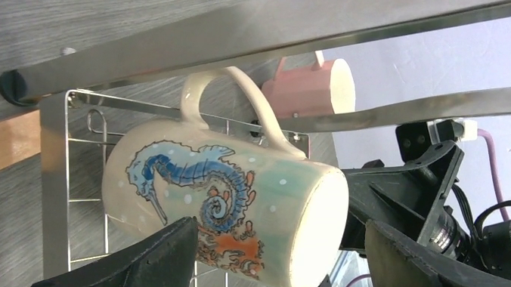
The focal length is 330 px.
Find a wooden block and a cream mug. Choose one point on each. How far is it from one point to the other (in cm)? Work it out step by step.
Wooden block: pixel (4, 143), depth ≈ 19.0 cm
Cream mug: pixel (264, 196), depth ≈ 16.1 cm
Gap in the image plane ≈ 15.8 cm
Depth gap = 19.0 − 16.1 = 2.9 cm
Straight-line distance = √(gap in the image plane² + depth gap²) = √(15.8² + 2.9²) = 16.1 cm
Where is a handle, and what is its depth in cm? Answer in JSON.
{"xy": [188, 109], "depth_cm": 20.9}
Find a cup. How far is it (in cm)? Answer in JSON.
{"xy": [308, 91], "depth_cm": 38.7}
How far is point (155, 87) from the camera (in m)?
0.304
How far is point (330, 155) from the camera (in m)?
0.652
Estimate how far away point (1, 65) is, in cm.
20.6
